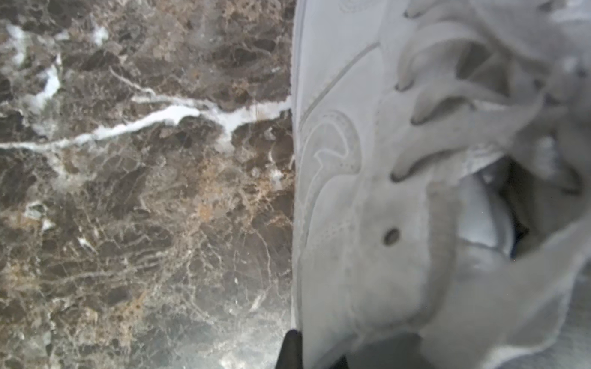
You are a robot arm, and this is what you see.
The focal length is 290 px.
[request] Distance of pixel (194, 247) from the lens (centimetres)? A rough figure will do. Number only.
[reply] 17
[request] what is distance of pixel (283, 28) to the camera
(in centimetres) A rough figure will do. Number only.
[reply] 15
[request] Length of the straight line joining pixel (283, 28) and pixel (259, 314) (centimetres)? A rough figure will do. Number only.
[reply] 15
